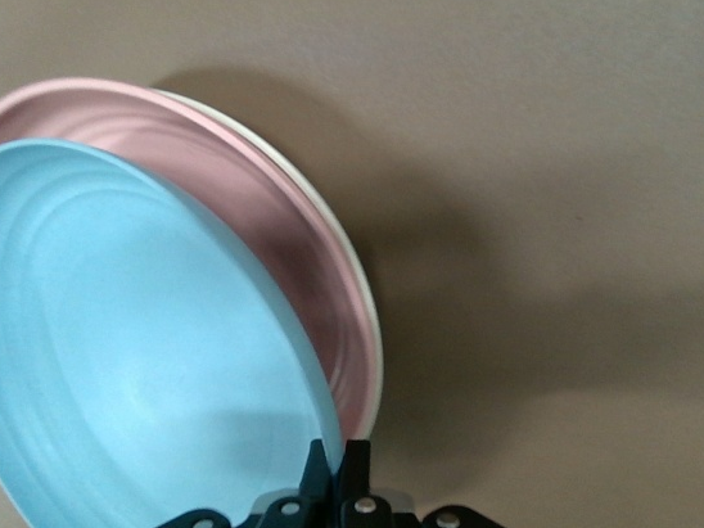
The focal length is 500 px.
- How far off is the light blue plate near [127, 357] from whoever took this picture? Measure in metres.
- 0.214m
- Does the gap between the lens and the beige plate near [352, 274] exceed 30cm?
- No
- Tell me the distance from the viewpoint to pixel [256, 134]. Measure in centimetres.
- 19.8cm
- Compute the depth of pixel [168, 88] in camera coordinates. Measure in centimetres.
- 20.7cm
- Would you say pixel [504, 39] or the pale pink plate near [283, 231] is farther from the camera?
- The pale pink plate near [283, 231]
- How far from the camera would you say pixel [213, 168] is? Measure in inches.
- 7.6in
